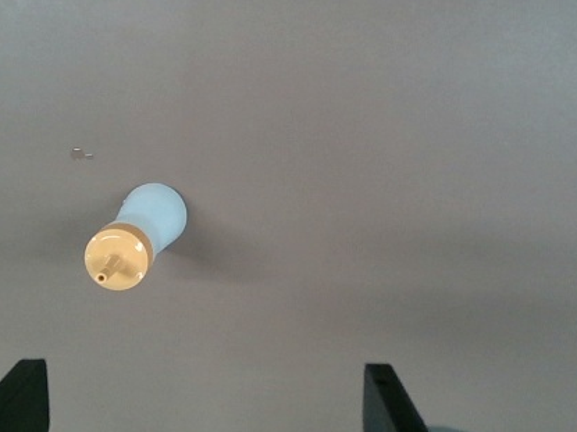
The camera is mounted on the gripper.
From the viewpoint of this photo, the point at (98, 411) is 25.4 inches away.
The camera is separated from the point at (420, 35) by 21.8 inches.
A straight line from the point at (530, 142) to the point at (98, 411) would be 22.9 inches long.
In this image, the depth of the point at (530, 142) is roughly 23.1 inches.
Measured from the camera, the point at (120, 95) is 21.8 inches away.
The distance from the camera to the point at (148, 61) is 21.6 inches.
